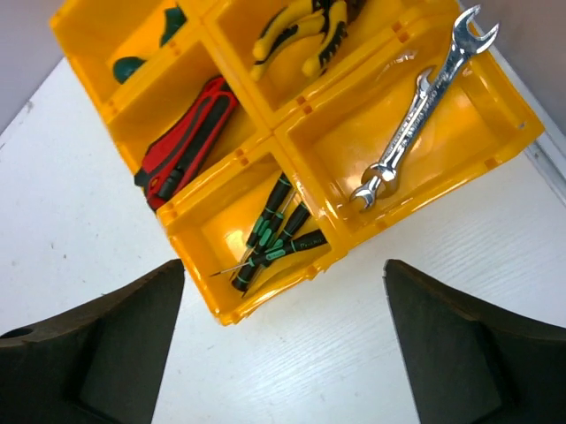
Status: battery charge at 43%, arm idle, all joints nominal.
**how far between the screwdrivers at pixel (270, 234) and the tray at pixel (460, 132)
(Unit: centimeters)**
20.8 centimetres

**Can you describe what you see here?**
A yellow-orange divided organizer holding various hand tools sits on a white surface, with two dark gripper fingers reaching in from the bottom of the view.

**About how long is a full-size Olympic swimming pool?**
50 metres

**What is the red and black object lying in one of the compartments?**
A utility knife

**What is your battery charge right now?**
43%

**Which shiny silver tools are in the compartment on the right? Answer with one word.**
Wrenches

